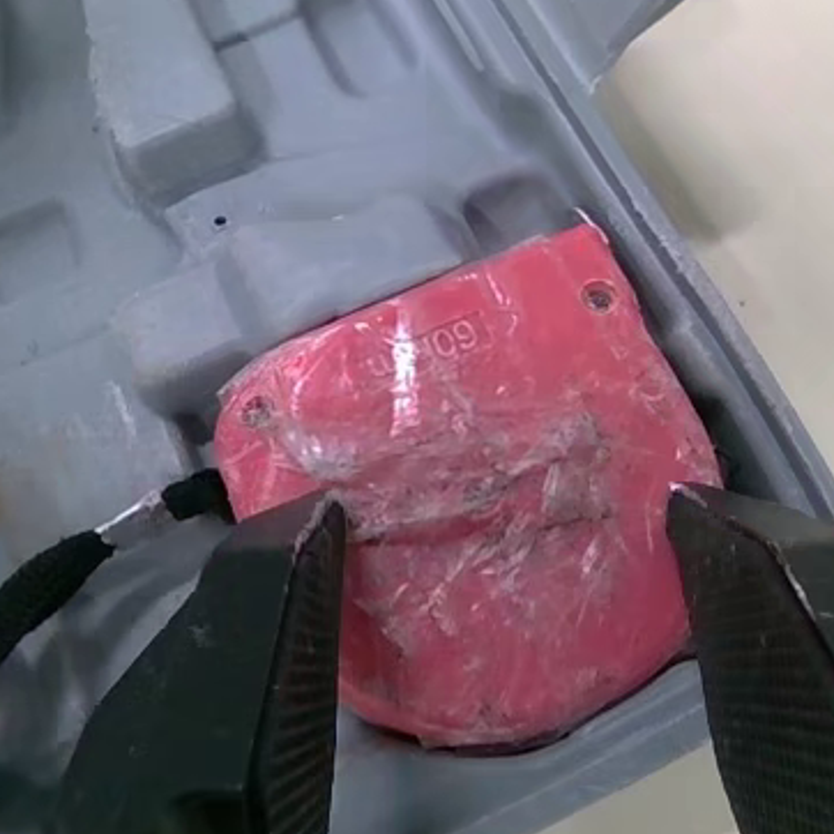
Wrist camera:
(1) Estimate depth: the red tape measure at (461, 411).
[1] 10.9 cm [2] 5.3 cm [3] 1.3 cm [4] 2.6 cm
Solution: 1
(2) open gripper how much for the red tape measure at (461, 411)?
[1] 4.7 cm [2] 3.2 cm
Solution: 1
